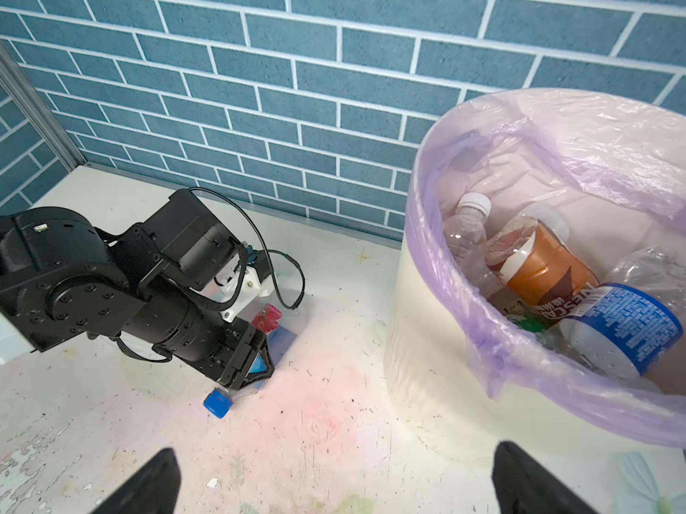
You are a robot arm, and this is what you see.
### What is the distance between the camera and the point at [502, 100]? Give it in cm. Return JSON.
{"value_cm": 28.7}

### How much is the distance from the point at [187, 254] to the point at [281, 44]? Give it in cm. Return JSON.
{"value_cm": 30.7}

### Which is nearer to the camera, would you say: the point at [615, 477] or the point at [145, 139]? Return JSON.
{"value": "point at [615, 477]"}

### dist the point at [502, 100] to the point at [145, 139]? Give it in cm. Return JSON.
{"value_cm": 62.9}

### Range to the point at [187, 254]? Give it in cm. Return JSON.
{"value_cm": 24.9}

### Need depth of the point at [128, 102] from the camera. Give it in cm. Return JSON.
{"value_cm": 56.9}

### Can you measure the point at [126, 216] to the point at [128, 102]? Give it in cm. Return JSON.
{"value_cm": 19.1}

